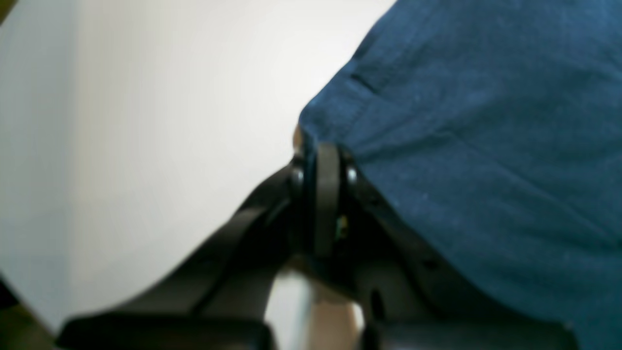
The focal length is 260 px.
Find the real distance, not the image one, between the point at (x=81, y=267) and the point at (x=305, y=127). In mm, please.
Roughly 109 mm in a straight line.
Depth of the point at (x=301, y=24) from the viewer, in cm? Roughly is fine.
Roughly 13 cm.
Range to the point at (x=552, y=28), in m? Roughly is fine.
0.13 m.
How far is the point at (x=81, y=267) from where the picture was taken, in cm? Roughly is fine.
11 cm or so.
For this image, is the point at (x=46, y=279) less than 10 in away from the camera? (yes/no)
yes
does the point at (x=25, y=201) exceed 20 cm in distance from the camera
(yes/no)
no
